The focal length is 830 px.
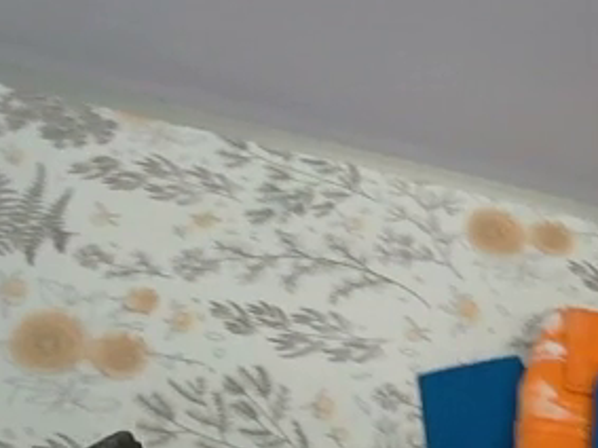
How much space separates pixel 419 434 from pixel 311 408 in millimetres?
64

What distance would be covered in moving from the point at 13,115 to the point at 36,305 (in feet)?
0.491

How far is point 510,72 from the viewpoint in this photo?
528mm

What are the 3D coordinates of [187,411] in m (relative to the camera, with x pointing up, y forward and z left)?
(-0.105, 0.467, 0.063)

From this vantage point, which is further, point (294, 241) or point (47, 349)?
point (294, 241)

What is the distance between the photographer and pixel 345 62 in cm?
55.1

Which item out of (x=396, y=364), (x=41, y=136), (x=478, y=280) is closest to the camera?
(x=396, y=364)

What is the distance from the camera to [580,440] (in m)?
0.414

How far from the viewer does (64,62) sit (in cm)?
60.8

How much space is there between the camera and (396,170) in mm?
587

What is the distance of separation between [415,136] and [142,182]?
186 millimetres

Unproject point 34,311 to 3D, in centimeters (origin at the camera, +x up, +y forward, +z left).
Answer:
(-5.2, 49.7, 15.2)

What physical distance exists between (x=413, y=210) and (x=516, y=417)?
0.565 feet

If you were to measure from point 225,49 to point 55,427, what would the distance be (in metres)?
0.263

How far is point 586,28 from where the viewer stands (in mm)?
491

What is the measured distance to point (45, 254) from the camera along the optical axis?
52.2 centimetres

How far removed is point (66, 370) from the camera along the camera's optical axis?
0.476 meters

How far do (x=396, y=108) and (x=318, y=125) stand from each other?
5.8 cm

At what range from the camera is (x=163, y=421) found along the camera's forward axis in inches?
18.16

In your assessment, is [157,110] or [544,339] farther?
[157,110]

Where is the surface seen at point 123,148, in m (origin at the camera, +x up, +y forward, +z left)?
(0.048, 0.576, 0.114)

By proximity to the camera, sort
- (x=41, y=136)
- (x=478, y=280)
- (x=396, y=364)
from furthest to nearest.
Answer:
(x=41, y=136) > (x=478, y=280) > (x=396, y=364)

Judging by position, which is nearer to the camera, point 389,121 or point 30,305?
point 30,305
